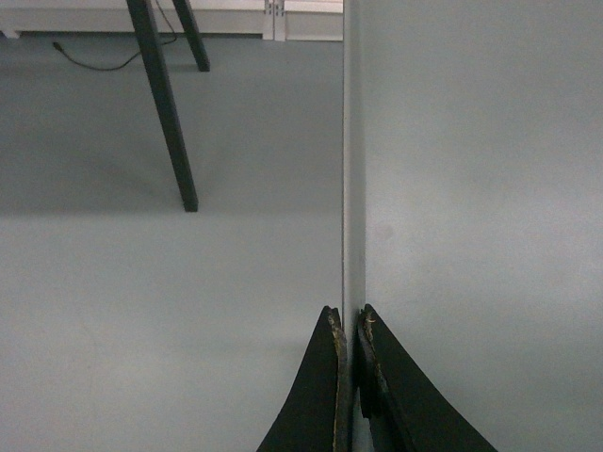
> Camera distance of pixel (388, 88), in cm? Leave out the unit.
13.4
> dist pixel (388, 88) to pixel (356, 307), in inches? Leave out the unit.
3.2
